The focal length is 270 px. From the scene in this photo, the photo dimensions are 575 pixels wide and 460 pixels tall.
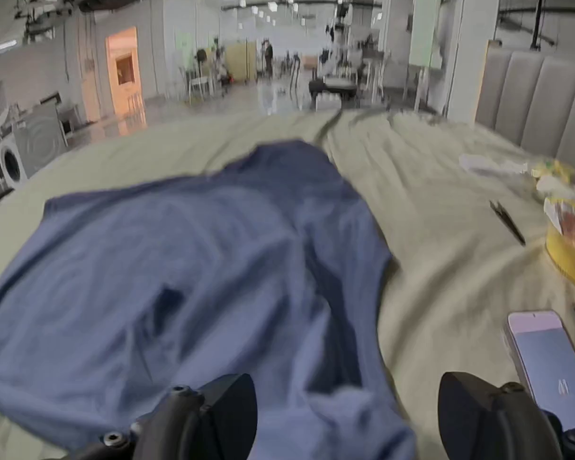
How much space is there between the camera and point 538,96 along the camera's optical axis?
0.48 metres

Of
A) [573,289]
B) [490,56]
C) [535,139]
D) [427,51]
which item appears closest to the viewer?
[573,289]

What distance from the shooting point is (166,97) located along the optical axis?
6.03 metres

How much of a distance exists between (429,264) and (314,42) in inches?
281.08

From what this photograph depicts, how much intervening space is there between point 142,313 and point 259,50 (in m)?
7.35

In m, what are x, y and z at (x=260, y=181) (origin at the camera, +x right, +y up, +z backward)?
(-0.042, 0.075, -0.412)

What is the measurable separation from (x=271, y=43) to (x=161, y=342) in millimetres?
7352

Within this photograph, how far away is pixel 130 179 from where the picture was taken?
53.1 centimetres

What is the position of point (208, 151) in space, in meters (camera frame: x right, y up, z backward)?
(-0.188, 0.183, -0.606)

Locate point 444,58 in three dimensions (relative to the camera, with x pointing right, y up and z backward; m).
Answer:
(1.892, 2.378, -2.699)

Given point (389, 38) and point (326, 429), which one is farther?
point (389, 38)

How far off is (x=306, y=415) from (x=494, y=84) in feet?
3.63

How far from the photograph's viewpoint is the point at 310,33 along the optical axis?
18.186 feet

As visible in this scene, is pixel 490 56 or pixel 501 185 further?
pixel 490 56

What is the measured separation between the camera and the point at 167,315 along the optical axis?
0.753 ft

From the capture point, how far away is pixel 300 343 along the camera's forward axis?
19.1cm

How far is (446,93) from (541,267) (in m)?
3.52

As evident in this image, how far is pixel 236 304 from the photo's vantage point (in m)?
0.23

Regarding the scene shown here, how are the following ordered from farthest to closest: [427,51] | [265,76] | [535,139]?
[265,76]
[427,51]
[535,139]

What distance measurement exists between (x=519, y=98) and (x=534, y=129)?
0.13 metres

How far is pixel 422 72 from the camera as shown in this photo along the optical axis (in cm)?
316.8

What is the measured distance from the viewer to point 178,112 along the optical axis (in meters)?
4.49

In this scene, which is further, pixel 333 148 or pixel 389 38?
pixel 389 38
